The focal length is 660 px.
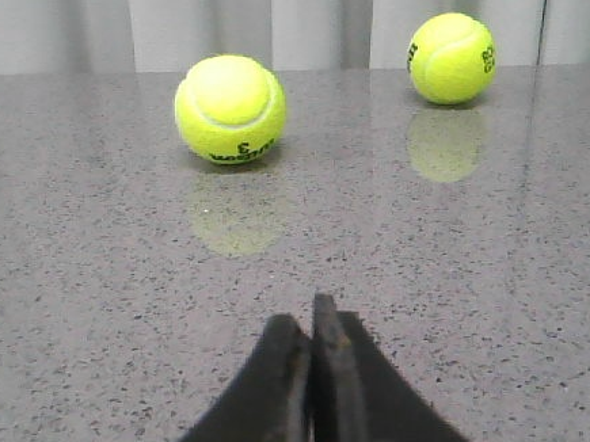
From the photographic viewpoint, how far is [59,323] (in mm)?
279

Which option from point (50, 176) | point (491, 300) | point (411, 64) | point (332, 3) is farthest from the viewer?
point (332, 3)

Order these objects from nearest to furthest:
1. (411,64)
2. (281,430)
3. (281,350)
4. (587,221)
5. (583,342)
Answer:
(281,430) < (281,350) < (583,342) < (587,221) < (411,64)

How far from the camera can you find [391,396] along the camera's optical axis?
0.09 meters

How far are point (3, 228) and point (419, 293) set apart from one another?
0.23 metres

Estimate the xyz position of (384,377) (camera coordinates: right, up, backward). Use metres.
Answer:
(0.013, -0.022, -0.094)

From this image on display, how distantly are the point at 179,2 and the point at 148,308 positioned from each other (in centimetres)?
44.3

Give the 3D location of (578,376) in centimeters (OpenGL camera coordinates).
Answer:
(9.9, -5.4, -23.2)

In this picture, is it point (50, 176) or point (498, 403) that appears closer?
point (498, 403)

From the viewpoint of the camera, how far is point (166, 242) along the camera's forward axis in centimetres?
34.1

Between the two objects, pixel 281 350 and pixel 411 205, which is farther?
pixel 411 205

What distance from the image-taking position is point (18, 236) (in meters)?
0.36

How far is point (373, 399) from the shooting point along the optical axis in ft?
0.29

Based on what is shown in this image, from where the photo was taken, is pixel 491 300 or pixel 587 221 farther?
pixel 587 221

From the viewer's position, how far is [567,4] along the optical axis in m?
0.61

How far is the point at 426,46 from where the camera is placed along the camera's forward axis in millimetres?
506

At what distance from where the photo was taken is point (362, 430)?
0.261 ft

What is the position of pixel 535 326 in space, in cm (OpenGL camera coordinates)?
(9.4, -4.1, -26.0)

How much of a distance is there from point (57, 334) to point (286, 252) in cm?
11.0

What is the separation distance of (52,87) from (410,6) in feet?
1.16

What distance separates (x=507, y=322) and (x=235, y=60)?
0.24 meters

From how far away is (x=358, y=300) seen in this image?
28.3 cm

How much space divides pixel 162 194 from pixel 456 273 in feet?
0.61
